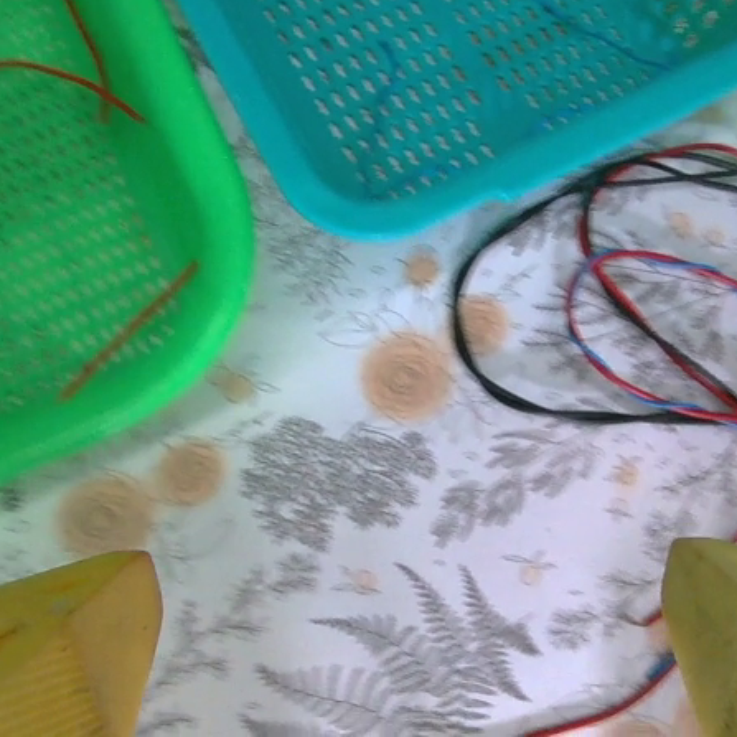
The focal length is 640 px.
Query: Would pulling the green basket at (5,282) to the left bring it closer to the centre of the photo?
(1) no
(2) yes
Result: (1) no
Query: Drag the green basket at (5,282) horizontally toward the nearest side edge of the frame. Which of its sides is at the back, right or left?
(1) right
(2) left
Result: (1) right
